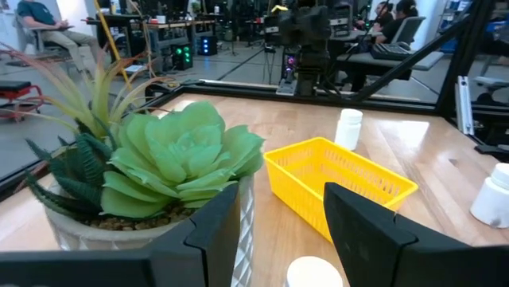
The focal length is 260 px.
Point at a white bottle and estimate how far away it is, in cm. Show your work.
Position in the image: (351, 119)
Opposite edges: (337, 127), (359, 131)
Apparent size = √((359 - 337)² + (131 - 127)²) = 22 px
True size ≈ 4.1 cm
Depth = focal length × true size / apparent size = 260 × 4.1 / 22 = 48.5 cm
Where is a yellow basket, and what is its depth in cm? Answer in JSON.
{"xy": [312, 163], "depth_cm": 39.3}
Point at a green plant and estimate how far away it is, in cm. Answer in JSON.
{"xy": [179, 158], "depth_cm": 14.7}
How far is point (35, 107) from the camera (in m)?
3.048
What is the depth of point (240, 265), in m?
0.185
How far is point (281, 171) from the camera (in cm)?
31.3
